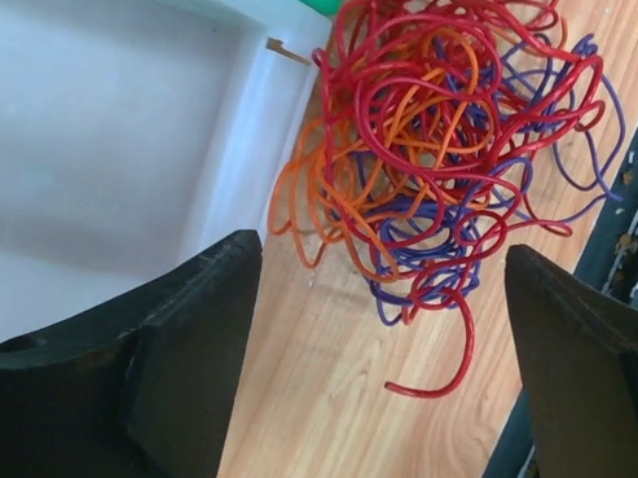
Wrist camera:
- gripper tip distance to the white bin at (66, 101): 12 cm.
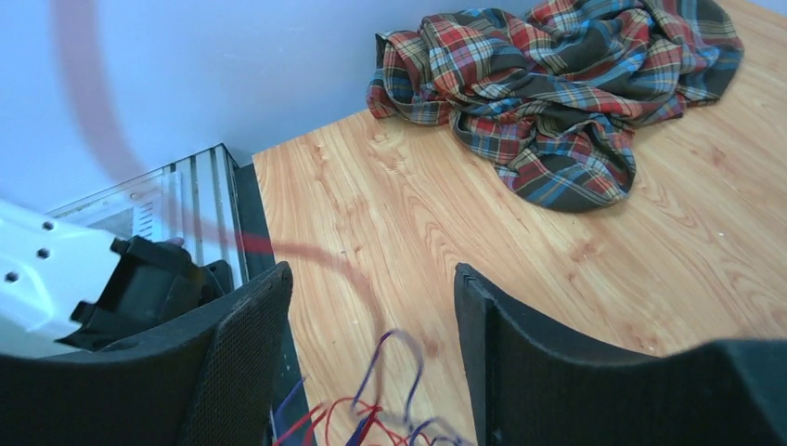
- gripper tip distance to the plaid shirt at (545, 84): 35 cm.
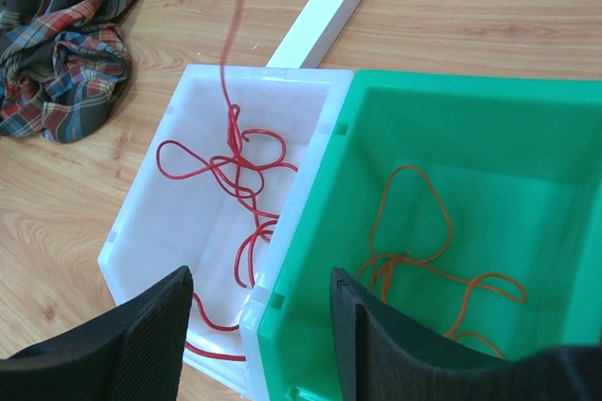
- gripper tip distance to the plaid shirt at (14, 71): 42 cm.
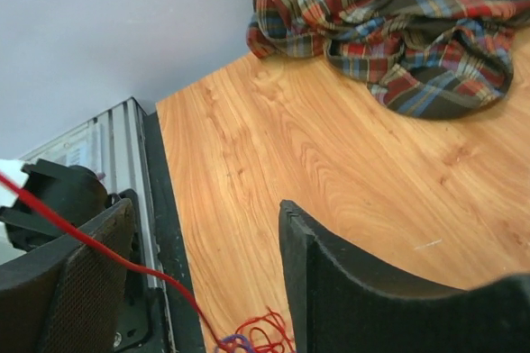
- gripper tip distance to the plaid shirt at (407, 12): 36 cm.
